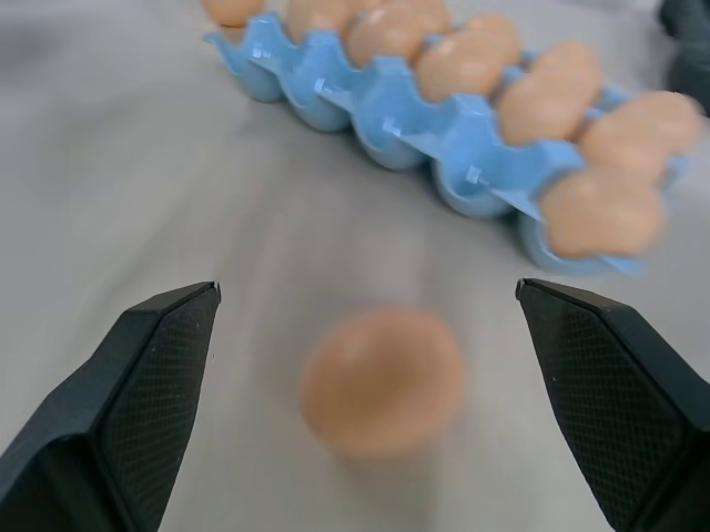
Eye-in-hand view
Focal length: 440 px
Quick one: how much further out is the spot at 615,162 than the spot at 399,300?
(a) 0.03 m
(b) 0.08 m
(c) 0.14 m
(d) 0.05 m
(a) 0.03 m
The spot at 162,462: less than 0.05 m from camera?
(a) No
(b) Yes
(a) No
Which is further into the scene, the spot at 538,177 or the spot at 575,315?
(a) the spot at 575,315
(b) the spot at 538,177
(b) the spot at 538,177
